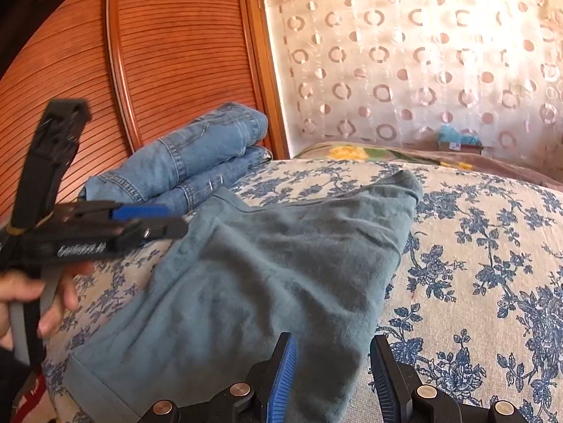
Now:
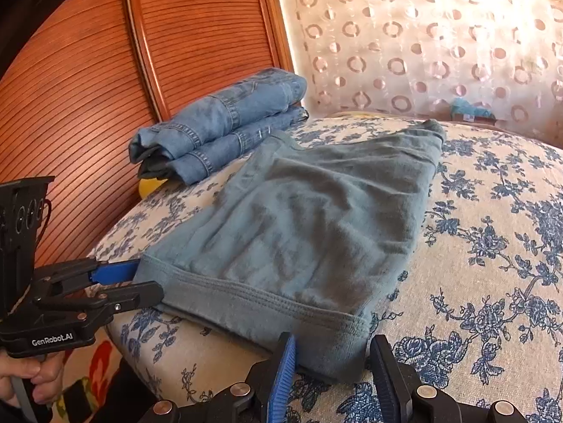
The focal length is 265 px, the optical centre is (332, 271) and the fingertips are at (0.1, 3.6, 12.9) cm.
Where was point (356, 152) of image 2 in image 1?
[304, 224]
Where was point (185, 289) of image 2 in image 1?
[107, 408]
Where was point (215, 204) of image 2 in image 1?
[145, 291]
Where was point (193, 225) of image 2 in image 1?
[118, 324]
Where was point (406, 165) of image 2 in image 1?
[358, 257]
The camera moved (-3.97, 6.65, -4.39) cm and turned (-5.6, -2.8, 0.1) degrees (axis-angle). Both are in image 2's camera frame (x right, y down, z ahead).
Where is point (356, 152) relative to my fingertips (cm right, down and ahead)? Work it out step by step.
In image 1: (304, 224)
Lens distortion: too large to triangulate
Depth by eye: about 26.5 cm
Right of the camera: about 2.7 cm
Down from the camera: about -12.8 cm
Offset = (right, down, depth) - fingertips = (2.7, -12.8, 26.5) - (0.1, 3.6, 12.9) = (2.6, -16.4, 13.6) cm
Would the fingertips close on that exact spot? no
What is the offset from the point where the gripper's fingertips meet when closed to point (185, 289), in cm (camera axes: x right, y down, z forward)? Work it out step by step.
In image 1: (107, 408)
Lens distortion: too large to triangulate
Depth by eye: about 16.2 cm
Right of the camera: about -10.1 cm
Down from the camera: about 1.3 cm
Offset = (right, down, depth) - fingertips = (-10.1, 1.3, 16.2) - (0.1, 3.6, 12.9) = (-10.2, -2.3, 3.3) cm
Would the fingertips close on that exact spot? no
